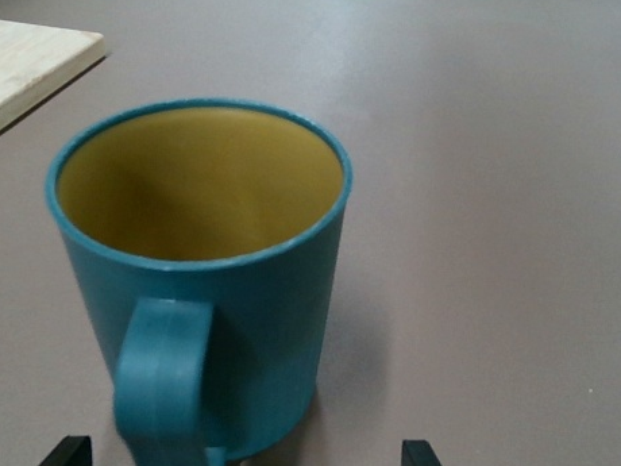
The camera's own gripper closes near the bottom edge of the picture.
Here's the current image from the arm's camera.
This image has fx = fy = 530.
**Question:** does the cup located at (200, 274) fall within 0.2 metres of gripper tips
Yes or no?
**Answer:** Yes.

